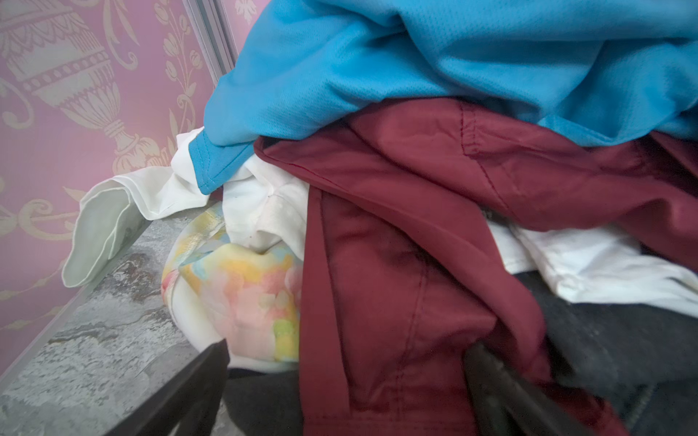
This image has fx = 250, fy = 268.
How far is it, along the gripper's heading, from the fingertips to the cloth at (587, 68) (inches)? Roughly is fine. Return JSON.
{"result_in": 3}
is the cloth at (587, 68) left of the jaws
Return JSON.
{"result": false}
